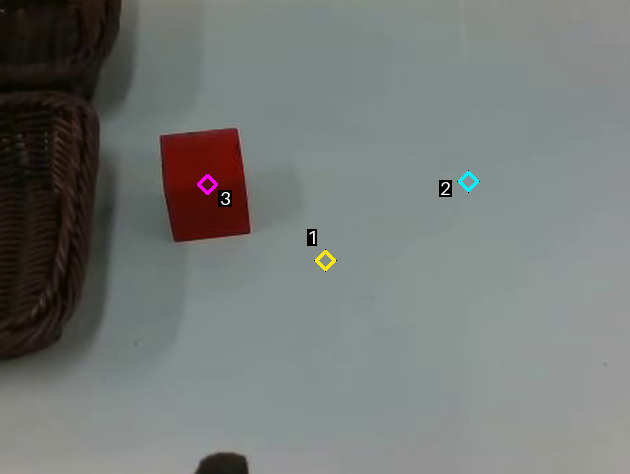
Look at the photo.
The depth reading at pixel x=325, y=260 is 51 cm.
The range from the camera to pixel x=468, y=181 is 56 cm.
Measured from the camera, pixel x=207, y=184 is 49 cm away.
